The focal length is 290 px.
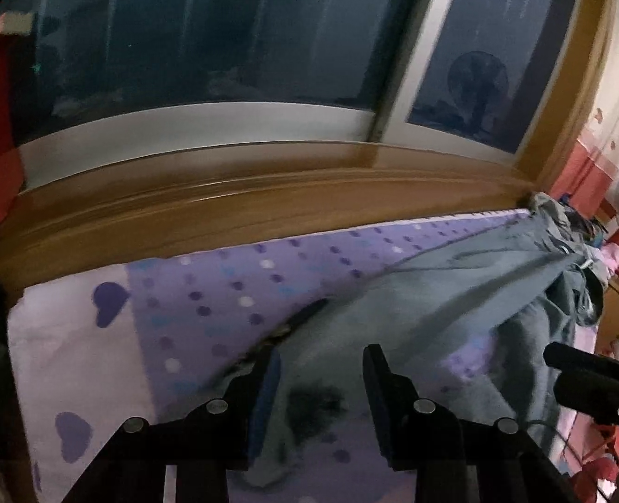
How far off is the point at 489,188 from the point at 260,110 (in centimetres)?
48.6

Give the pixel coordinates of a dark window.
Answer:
(212,41)

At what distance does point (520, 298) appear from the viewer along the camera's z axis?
0.315 meters

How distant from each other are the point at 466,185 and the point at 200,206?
448 mm

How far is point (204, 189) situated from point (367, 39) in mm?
312

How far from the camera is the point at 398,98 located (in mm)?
391

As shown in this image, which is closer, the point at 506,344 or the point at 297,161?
the point at 506,344

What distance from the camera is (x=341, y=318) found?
0.239 meters

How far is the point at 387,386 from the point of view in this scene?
0.082 metres

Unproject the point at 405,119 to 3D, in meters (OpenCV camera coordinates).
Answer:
(0.158, -0.227, 0.430)

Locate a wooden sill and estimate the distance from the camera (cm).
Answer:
[239,199], 25.5 cm

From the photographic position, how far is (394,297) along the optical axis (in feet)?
0.912

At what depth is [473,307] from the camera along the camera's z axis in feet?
0.980

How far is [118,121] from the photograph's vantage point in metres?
0.244

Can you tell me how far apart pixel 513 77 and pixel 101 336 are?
903 mm

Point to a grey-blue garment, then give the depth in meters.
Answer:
(420,310), 0.277 meters

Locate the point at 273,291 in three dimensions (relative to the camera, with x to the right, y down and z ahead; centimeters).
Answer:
(-3.3, 3.6, 25.6)

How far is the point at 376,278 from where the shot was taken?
292 mm

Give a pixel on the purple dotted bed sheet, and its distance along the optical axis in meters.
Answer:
(212, 291), 0.239 meters

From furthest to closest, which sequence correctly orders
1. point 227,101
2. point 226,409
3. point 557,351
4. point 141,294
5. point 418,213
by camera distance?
point 418,213, point 227,101, point 141,294, point 557,351, point 226,409
